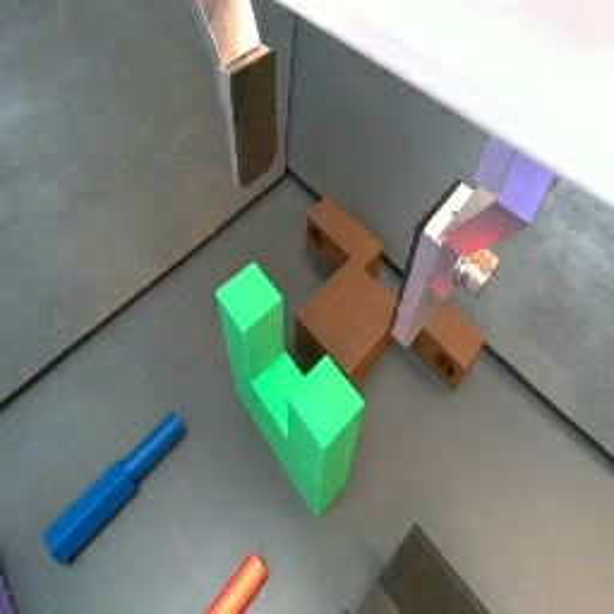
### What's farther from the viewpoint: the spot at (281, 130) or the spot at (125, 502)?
spot at (281, 130)

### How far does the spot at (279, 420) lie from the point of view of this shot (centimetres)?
24.3

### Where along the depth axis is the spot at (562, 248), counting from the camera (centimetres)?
25.0

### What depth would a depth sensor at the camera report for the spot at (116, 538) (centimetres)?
26.1

